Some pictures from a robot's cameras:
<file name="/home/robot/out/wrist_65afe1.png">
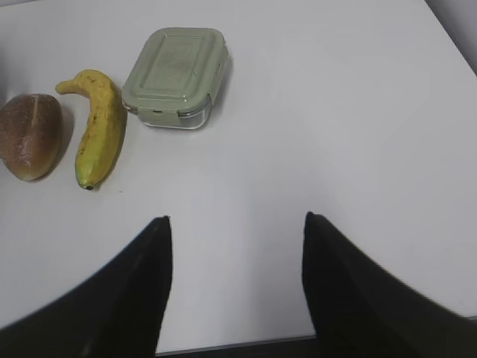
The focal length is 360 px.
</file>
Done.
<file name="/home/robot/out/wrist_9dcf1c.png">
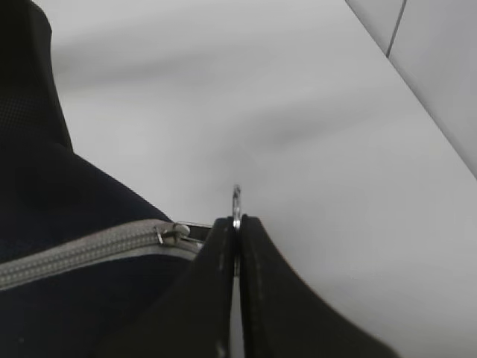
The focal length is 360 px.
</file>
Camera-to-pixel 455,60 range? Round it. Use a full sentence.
The image puts pixel 455,60 at a depth of 34 cm.
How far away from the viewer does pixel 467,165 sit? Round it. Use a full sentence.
The camera sees pixel 467,165 at a depth of 35 cm.
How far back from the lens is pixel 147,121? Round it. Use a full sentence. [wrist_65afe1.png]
The distance from the camera to pixel 147,121 is 42 cm.
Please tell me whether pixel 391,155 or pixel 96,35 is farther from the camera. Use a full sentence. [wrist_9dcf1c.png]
Depth comparison of pixel 391,155 and pixel 96,35: the farther is pixel 96,35.
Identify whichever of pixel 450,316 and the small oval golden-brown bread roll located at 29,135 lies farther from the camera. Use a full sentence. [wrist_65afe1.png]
For pixel 450,316 versus the small oval golden-brown bread roll located at 29,135, the deeper object is the small oval golden-brown bread roll located at 29,135.
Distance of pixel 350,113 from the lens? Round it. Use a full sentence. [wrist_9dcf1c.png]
Pixel 350,113 sits 39 cm from the camera.
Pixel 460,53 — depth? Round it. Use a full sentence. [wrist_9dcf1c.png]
Relative to the camera, pixel 460,53 sits at a depth of 33 cm.
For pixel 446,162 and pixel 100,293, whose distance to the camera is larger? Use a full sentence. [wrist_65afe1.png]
Checking pixel 446,162 against pixel 100,293, the farther from the camera turns out to be pixel 446,162.
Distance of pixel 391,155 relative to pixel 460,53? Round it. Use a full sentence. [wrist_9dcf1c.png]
The actual distance between pixel 460,53 and pixel 391,155 is close to 11 cm.
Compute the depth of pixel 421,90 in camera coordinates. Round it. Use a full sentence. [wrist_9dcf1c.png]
Pixel 421,90 has a depth from the camera of 40 cm.
